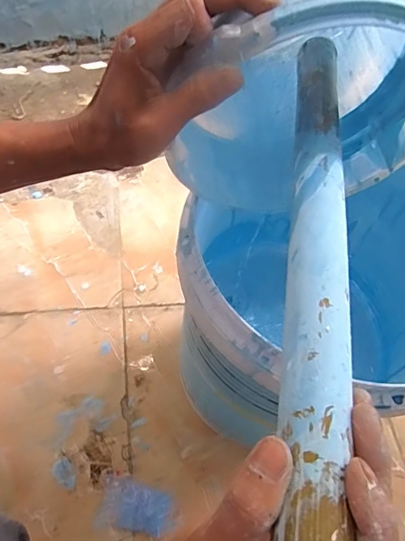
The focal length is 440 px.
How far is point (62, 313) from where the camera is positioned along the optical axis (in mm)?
728

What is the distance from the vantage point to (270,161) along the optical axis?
46.4cm

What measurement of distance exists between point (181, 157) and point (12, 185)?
0.142 meters

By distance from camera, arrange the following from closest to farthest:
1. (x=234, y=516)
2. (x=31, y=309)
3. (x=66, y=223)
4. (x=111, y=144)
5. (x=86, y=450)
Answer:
(x=234, y=516), (x=111, y=144), (x=86, y=450), (x=31, y=309), (x=66, y=223)

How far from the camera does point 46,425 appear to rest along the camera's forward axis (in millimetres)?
629

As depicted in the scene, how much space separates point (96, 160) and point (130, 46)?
3.24 inches

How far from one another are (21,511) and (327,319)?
1.822 feet

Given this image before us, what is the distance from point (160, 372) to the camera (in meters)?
0.685

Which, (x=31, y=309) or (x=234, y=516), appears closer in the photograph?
(x=234, y=516)

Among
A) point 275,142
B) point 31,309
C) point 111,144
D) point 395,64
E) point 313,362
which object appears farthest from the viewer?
point 31,309

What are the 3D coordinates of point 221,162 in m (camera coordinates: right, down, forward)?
(0.016, -0.105, 0.435)

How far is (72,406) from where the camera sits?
0.646 meters

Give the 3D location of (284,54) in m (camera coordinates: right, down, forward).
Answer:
(0.089, -0.237, 0.496)

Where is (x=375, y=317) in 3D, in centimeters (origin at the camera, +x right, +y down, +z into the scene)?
(24.4, 6.8, 64.8)

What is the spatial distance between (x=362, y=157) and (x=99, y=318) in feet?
1.588

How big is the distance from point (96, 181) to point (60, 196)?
7.8 cm

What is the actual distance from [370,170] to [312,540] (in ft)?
1.084

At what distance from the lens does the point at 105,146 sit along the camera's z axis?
29.9 centimetres

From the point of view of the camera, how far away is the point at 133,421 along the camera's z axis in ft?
2.131

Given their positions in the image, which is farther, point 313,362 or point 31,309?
point 31,309

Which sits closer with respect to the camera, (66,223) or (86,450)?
(86,450)

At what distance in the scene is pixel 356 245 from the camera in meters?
0.620

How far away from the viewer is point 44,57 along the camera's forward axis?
1090 mm
